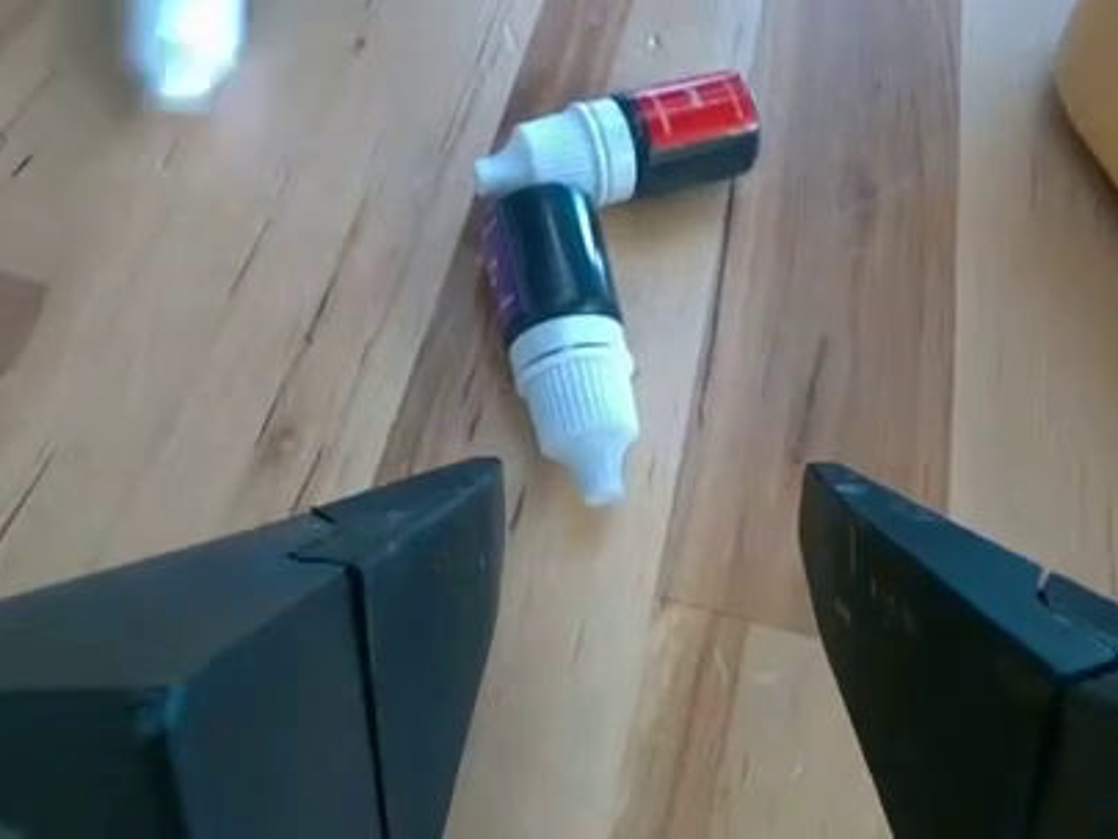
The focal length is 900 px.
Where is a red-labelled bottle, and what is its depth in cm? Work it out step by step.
Location: (658, 139)
Opposite edges: (479, 181), (756, 117)
Apparent span = √((756 - 479)² + (181 - 117)²) = 284 px
Real span ≈ 4.9 cm
Distance = focal length × real span / apparent span = 900 × 4.9 / 284 = 15.5 cm
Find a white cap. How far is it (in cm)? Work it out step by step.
Location: (572, 360)
Opposite edges: (557, 321), (617, 501)
Apparent span = √((617 - 557)² + (501 - 321)²) = 190 px
Real span ≈ 2.8 cm
Distance = focal length × real span / apparent span = 900 × 2.8 / 190 = 13.3 cm
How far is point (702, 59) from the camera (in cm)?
18.0
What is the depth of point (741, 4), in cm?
18.9
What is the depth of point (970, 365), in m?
0.155
